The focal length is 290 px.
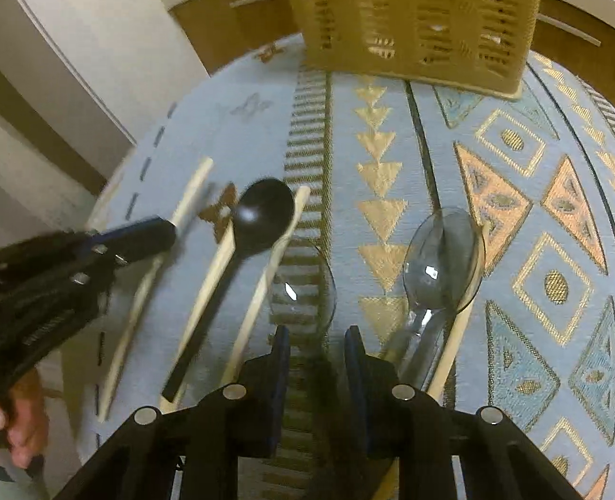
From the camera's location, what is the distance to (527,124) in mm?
153

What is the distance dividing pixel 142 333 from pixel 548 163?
0.957 feet

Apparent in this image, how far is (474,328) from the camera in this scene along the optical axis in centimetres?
12.0

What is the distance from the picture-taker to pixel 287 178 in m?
0.183

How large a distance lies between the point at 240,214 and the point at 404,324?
107 mm

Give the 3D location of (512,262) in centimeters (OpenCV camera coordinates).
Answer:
(10.6, 0.5, 12.5)

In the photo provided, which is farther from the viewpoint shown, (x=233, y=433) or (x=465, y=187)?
(x=465, y=187)

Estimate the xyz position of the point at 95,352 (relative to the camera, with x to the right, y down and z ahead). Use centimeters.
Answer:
(-16.6, 7.6, 17.4)

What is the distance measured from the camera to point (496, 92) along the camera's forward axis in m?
0.166

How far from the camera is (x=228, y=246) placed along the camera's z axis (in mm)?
172

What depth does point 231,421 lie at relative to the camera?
0.216 ft

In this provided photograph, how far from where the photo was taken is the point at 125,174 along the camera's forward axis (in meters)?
0.247

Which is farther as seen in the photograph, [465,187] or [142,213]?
[142,213]

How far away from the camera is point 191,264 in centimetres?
17.7

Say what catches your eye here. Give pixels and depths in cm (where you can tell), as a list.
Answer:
- clear plastic spoon [303, 285]
- chopstick [456, 338]: 11.8 cm

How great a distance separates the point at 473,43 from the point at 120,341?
32.1cm

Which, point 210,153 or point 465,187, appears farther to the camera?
point 210,153

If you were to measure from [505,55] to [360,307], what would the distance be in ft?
0.650
